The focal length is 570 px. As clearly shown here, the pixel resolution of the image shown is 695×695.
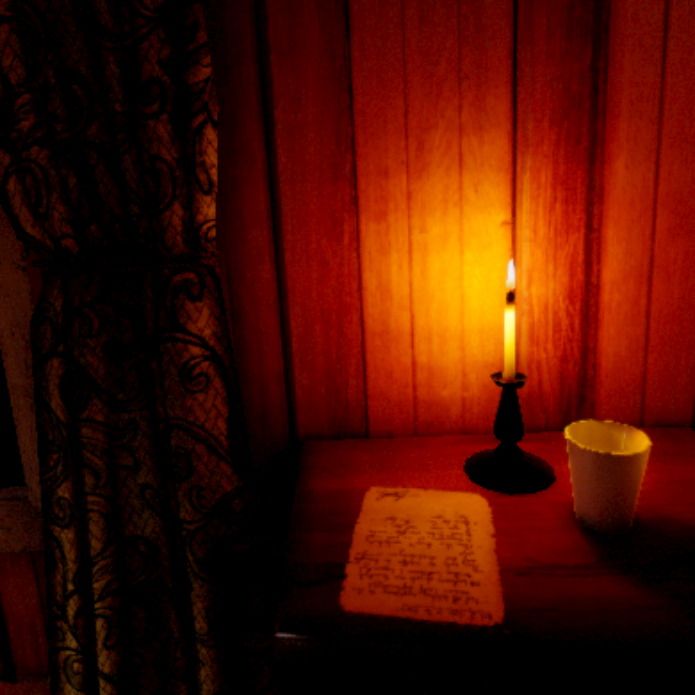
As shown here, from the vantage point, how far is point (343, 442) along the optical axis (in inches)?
47.0

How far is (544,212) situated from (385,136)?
336mm

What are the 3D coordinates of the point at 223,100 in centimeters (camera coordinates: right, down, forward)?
(-23, -46, 102)

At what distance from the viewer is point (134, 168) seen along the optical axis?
911 millimetres

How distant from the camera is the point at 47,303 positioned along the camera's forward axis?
100cm

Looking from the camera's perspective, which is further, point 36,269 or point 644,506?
point 36,269

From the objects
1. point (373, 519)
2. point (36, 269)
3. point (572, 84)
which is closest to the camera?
point (373, 519)

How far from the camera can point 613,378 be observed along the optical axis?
120cm

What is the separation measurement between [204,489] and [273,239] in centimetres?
49

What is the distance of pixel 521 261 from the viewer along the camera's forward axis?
3.68 ft

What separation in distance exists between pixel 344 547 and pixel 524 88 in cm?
85

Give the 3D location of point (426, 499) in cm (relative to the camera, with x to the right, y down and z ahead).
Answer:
(13, 25, 98)

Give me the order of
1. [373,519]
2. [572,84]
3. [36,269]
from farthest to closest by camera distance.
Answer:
[36,269]
[572,84]
[373,519]

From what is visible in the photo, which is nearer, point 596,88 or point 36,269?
point 596,88

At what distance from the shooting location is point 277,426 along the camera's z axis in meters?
1.22

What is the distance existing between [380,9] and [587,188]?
0.51 m

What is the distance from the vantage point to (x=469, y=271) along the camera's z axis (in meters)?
1.13

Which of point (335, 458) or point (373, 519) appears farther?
point (335, 458)

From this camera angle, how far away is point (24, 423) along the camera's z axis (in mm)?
1188

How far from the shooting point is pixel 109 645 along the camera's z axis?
3.84 feet

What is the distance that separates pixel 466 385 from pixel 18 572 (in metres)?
1.10

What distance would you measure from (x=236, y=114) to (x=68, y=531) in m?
0.86

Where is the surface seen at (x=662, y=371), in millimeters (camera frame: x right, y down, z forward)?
(627, 43, 1193)
